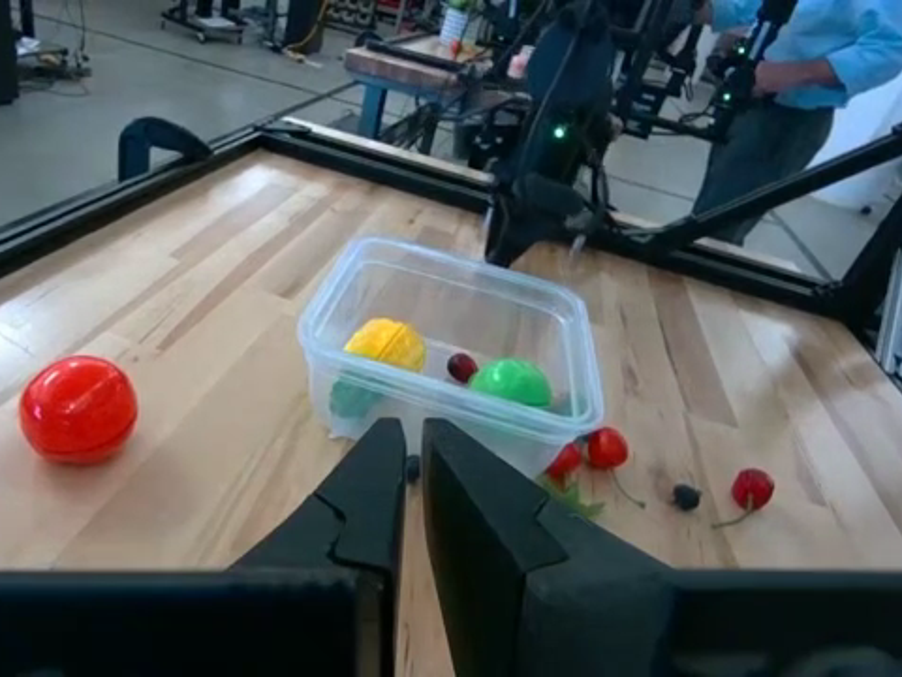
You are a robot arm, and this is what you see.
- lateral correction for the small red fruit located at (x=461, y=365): right
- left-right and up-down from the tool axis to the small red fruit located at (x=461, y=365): right by 5.4 cm / down by 10.3 cm
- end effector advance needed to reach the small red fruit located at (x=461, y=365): 29.7 cm
